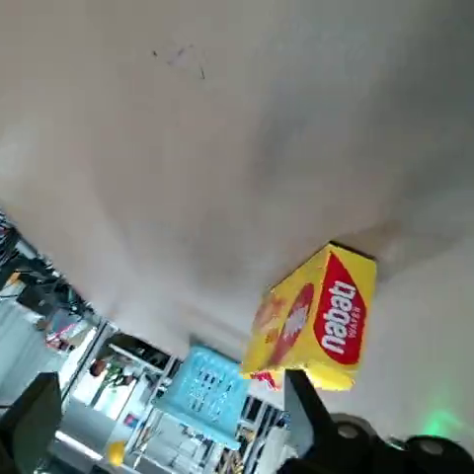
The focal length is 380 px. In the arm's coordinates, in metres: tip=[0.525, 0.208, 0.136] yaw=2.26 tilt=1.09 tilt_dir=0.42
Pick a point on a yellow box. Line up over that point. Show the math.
Yellow box: pixel (319, 321)
Where the gripper would land: (293, 135)
Gap right in the picture: about 0.061 m
Gap up in the picture: about -0.085 m
Picture right, in the arm's axes = (cos(yaw), sin(yaw)) = (cos(2.26), sin(2.26)) = (-0.636, 0.772)
Picture up, in the arm's axes = (-sin(yaw), cos(yaw)) = (-0.772, -0.636)
Move = gap right * picture right + gap up * picture up = 0.061 * (-0.636, 0.772) + (-0.085) * (-0.772, -0.636) = (0.027, 0.101) m
New position = tip + move = (0.525, 0.208) + (0.027, 0.101) = (0.552, 0.309) m
Length of the move = sqrt(0.027^2 + 0.101^2) = 0.105 m
Already lined up (within 0.02 m)? 0.105 >= 0.02, so no
